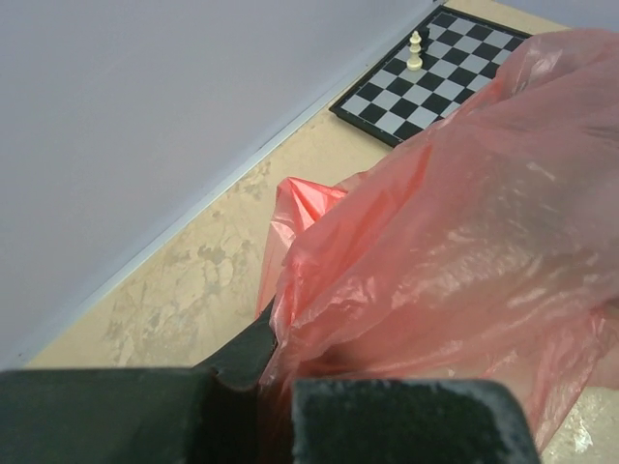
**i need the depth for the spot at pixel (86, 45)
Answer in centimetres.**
40.1

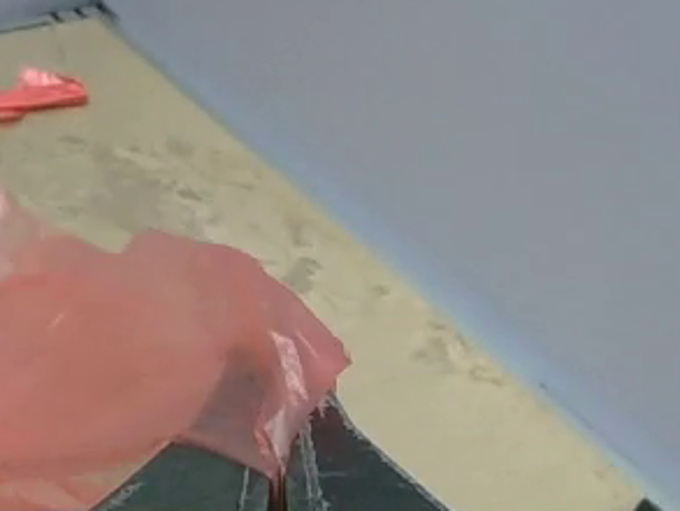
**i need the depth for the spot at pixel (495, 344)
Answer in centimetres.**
75.9

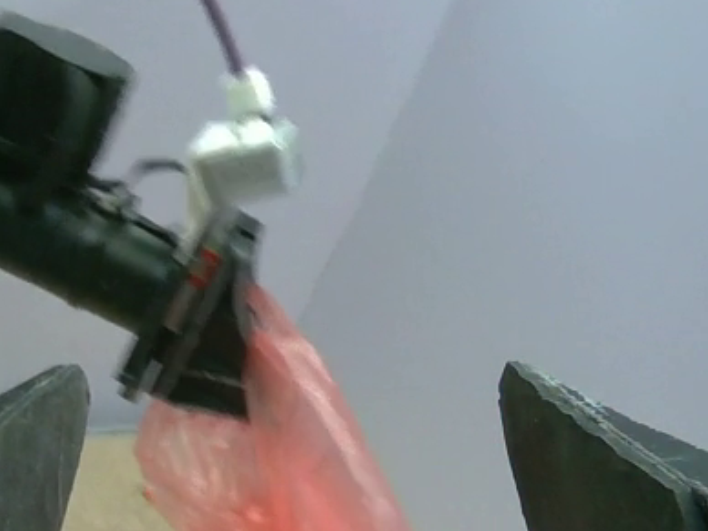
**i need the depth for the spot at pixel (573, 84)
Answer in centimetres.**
75.5

